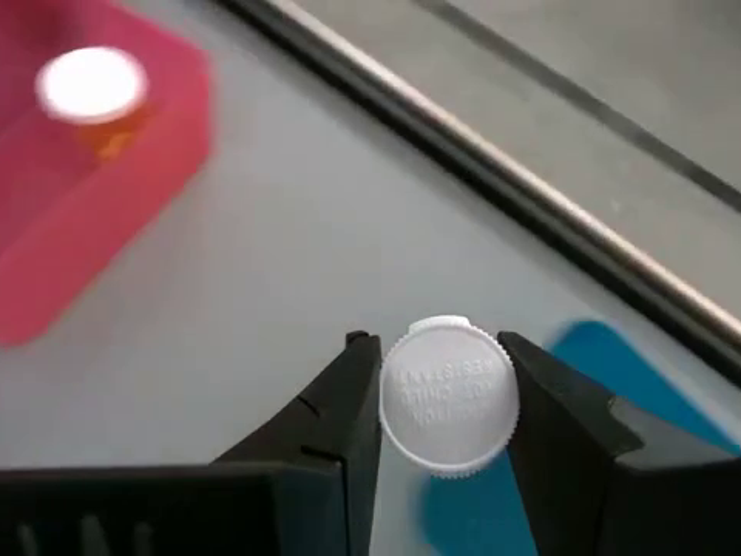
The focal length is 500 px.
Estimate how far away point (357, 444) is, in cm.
7.0
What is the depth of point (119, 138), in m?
0.260
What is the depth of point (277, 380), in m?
0.265
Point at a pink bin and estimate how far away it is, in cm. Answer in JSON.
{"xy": [30, 210], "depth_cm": 28.4}
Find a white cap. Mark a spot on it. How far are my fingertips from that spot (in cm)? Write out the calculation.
Where the fingertips would meet: pixel (453, 359), depth ≈ 10.9 cm
White cap: pixel (448, 394), depth ≈ 8.8 cm
Forward = object depth − fingertip depth = 8.8 − 10.9 = -2.1 cm
Right of the fingertips ≈ -0.3 cm
Down from the fingertips ≈ 0.3 cm
Total distance = √(forward² + right² + down²) = √((-2.1)² + (-0.3)² + 0.3²) = 2.1 cm
